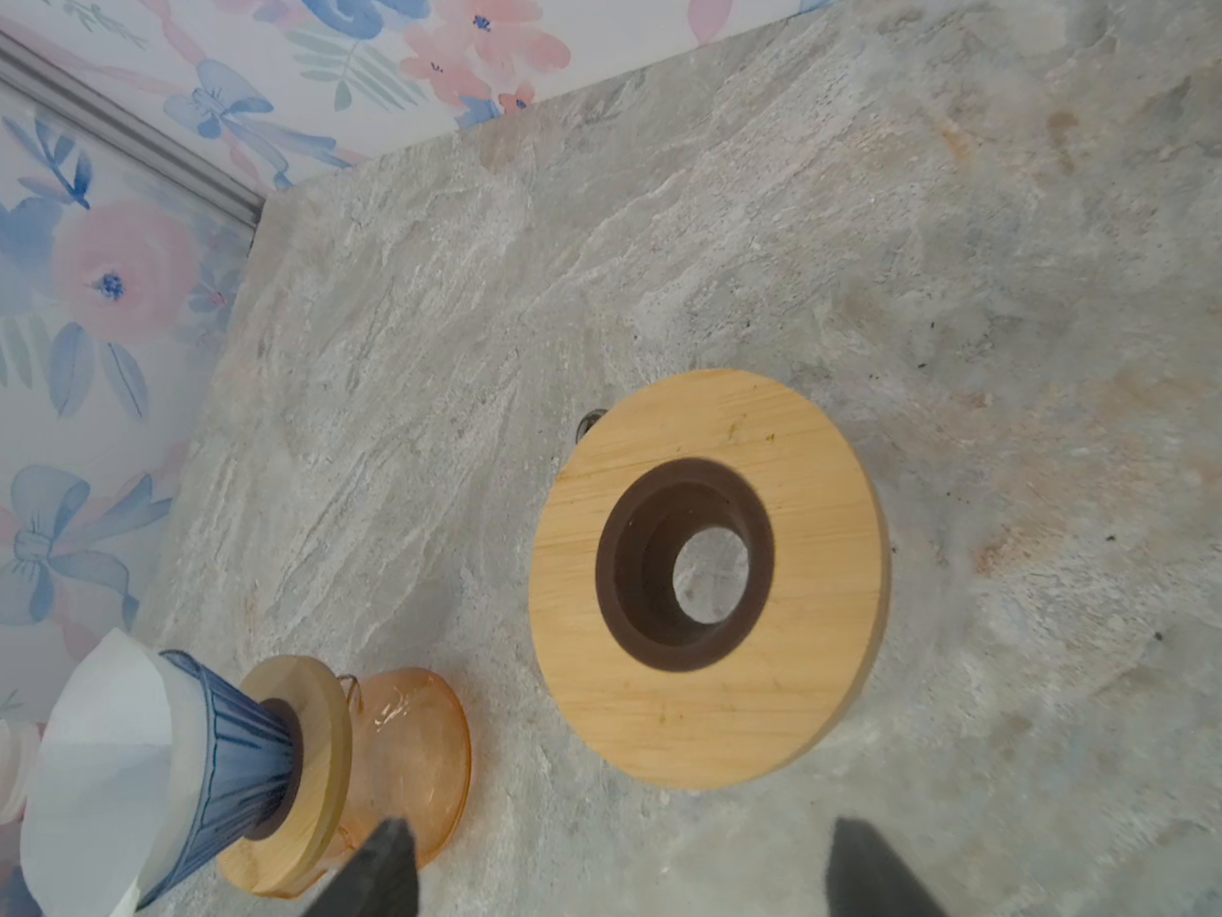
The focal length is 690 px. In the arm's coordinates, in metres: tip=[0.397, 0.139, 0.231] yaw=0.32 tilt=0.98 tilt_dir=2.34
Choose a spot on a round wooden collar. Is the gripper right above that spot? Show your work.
Round wooden collar: at (697, 702)
Where the gripper would land: (917, 790)
Error right in the picture ≈ -0.033 m
Error up in the picture ≈ 0.025 m
Picture right, in the arm's axes = (cos(yaw), sin(yaw)) = (cos(0.32), sin(0.32)) = (0.949, 0.315)
Picture up, in the arm's axes = (-sin(yaw), cos(yaw)) = (-0.315, 0.949)
Move = error right · picture right + error up · picture up = -0.033 · (0.949, 0.315) + 0.025 · (-0.315, 0.949) = (-0.039, 0.013) m
Goal = tip + move = (0.397, 0.139) + (-0.039, 0.013) = (0.358, 0.152) m
Length of the move = √((-0.039)² + 0.013²) = 0.041 m
Lined up (within 0.02 m)? 0.041 ≥ 0.02, so no
